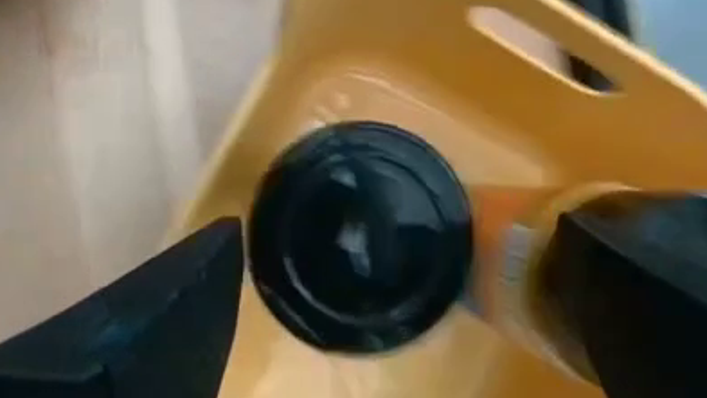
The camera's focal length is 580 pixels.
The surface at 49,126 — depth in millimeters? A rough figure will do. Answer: 202 millimetres.
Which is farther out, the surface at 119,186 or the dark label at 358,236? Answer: The surface at 119,186.
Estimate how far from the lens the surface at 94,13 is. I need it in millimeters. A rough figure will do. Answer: 204 millimetres.
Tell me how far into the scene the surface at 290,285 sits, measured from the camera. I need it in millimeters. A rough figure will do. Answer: 111 millimetres.
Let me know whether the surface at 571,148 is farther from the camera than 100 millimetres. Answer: Yes.
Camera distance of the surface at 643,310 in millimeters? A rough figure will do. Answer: 82 millimetres.
